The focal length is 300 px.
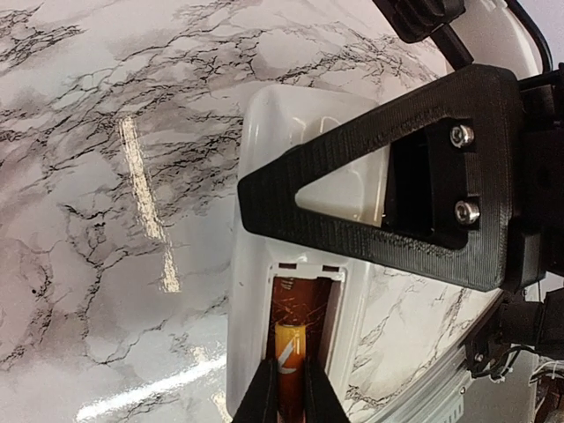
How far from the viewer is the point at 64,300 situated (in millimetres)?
140

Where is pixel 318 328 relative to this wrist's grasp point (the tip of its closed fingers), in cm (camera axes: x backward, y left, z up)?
(-0.6, -1.0, 1.4)

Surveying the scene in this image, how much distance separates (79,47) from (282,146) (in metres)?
0.195

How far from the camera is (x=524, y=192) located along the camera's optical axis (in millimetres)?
68

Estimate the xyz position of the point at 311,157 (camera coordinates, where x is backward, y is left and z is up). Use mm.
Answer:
(-77, -6, 16)

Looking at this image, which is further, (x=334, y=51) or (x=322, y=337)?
(x=334, y=51)

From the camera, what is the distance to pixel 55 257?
141 millimetres

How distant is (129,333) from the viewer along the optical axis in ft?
0.512

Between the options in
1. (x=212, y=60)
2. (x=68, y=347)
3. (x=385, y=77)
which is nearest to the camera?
(x=68, y=347)

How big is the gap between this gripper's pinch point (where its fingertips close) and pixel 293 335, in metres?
0.018

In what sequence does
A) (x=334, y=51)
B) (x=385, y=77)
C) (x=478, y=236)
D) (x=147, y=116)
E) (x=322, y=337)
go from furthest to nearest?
(x=385, y=77)
(x=334, y=51)
(x=147, y=116)
(x=322, y=337)
(x=478, y=236)

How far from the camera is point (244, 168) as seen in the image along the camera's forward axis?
0.087 metres

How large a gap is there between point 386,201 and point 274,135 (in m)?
0.045

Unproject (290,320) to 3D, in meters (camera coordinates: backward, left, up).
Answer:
(-0.096, -0.001, -0.034)

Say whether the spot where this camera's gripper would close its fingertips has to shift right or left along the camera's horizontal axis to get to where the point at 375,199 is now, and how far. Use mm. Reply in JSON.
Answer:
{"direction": "right", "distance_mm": 26}

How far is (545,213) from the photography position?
63mm

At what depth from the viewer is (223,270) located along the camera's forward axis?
188mm

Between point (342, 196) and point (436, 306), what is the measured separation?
10.11 inches

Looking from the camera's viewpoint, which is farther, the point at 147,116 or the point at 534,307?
the point at 534,307

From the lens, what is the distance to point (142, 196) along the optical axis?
0.559 ft

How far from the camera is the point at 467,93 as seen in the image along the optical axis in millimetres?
65

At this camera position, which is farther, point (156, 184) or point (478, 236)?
point (156, 184)

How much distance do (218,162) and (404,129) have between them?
0.146m

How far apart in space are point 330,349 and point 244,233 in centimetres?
5.0

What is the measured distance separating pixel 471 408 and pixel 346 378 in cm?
37.4

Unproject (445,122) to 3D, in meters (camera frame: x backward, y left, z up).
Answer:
(-0.073, -0.045, 0.027)

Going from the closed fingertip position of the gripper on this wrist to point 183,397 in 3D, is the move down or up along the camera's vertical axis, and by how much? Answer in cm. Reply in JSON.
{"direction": "down", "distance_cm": 6.5}
